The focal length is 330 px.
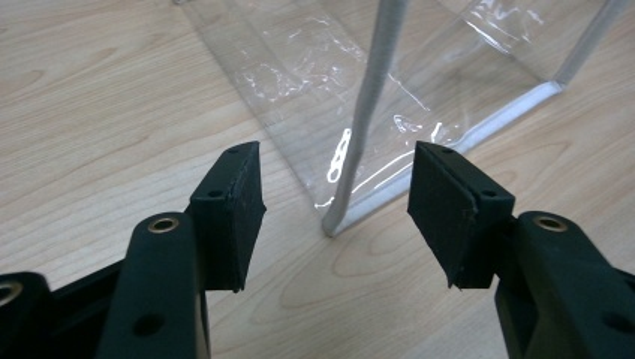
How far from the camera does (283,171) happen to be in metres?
0.191

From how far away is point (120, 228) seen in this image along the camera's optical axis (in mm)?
169

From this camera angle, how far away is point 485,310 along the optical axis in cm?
15.6

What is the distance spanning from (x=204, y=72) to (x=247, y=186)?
0.167m

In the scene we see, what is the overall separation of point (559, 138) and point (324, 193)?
0.529ft

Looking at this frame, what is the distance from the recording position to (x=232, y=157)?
100mm

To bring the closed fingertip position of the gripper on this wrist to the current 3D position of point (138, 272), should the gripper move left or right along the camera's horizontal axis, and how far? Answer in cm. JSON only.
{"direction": "left", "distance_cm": 3.8}

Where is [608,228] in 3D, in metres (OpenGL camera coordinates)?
(0.163, -0.027, -0.180)

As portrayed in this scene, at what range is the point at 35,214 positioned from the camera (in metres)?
0.171

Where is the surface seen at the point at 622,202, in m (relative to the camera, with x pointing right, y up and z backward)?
(0.178, -0.013, -0.189)

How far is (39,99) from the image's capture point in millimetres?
212

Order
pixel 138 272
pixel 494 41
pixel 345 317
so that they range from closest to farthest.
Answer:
pixel 138 272 < pixel 345 317 < pixel 494 41

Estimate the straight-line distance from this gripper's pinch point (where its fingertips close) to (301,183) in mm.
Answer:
81

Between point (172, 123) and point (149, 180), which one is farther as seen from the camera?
point (172, 123)

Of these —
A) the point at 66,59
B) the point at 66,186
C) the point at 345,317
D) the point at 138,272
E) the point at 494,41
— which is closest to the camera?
the point at 138,272

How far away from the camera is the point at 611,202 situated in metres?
0.188

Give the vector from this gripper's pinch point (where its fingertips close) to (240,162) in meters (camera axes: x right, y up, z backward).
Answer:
(-0.028, 0.001, 0.012)

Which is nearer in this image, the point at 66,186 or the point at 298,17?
the point at 66,186

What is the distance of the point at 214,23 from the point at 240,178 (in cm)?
22.1

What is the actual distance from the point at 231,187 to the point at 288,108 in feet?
0.463

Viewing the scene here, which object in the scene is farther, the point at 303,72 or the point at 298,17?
the point at 298,17

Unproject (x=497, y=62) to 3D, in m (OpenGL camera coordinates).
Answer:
(0.139, 0.091, -0.249)

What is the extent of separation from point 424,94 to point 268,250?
0.494 ft

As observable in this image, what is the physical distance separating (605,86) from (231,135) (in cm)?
27.3

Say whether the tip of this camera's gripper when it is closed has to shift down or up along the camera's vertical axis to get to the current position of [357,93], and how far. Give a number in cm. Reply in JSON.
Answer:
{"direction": "up", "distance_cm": 5.5}

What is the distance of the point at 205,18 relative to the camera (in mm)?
262

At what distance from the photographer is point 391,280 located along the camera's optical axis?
0.162 meters
